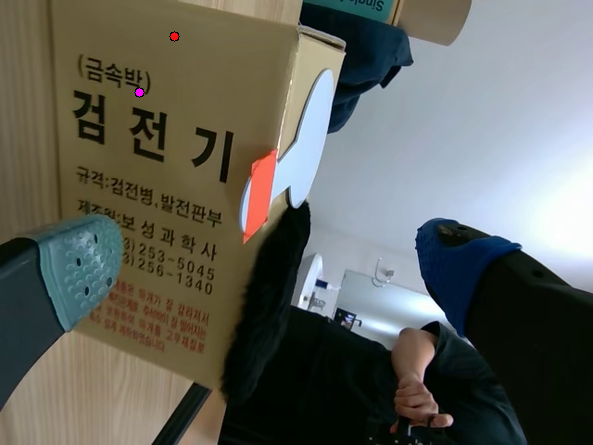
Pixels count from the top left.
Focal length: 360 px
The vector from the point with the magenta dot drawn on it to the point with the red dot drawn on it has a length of 1.0 inches.
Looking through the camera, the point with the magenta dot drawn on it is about 5.5 inches away.
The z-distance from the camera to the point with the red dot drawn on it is 5.0 inches.
